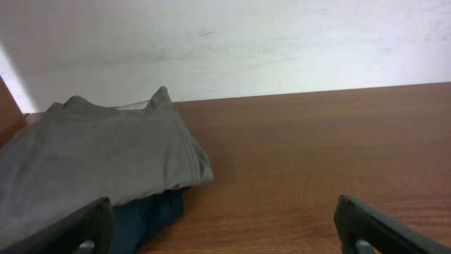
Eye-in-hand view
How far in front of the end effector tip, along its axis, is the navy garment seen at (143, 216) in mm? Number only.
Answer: 111
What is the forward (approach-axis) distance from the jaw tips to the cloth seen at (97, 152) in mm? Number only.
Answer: 166
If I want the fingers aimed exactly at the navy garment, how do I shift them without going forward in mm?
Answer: left by 91, then down by 126
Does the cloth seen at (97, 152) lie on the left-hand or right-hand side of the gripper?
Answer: left
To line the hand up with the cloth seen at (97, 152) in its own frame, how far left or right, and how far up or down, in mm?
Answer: left by 157, then down by 77
